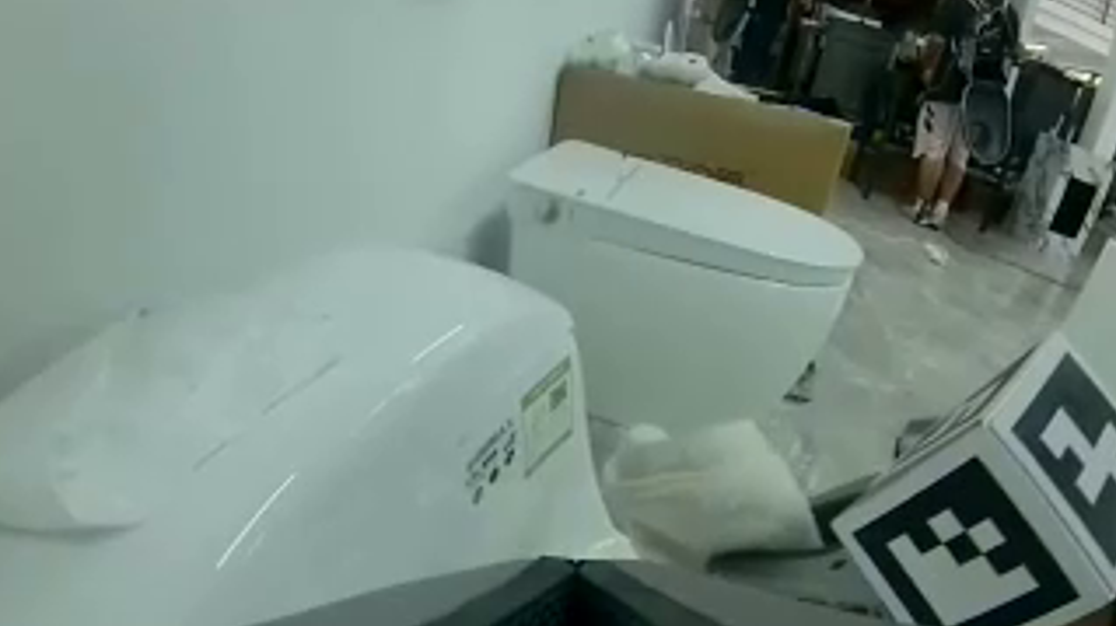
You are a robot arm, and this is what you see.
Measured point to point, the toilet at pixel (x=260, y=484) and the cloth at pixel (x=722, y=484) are 20 centimetres apart.
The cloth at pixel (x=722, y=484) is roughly 9 centimetres across.
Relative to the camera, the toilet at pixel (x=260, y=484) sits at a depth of 15 centimetres.
